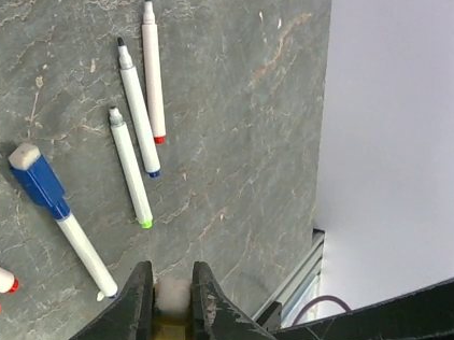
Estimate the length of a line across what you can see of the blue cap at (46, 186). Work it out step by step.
Actual size ≈ 1.6 cm
Edge pixels: (30, 197), (58, 179)
Size in pixels = √((58 - 30)² + (197 - 179)²) = 33 px
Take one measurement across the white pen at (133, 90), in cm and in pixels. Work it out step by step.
Actual size ≈ 8.5 cm
Edge pixels: (120, 37), (155, 176)
Size in pixels = √((155 - 120)² + (176 - 37)²) = 143 px
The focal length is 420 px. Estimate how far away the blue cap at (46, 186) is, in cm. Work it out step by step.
Depth = focal length × actual size / size in pixels = 420 × 1.6 / 33 = 20.4 cm
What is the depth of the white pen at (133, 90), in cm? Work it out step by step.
Depth = focal length × actual size / size in pixels = 420 × 8.5 / 143 = 25.0 cm
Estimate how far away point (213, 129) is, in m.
0.343
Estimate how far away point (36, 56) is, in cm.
19.2
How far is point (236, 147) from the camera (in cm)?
38.4
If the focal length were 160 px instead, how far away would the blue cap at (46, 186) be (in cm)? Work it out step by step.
Depth = focal length × actual size / size in pixels = 160 × 1.6 / 33 = 7.8 cm
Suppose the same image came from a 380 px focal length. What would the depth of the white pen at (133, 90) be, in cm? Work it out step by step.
Depth = focal length × actual size / size in pixels = 380 × 8.5 / 143 = 22.6 cm
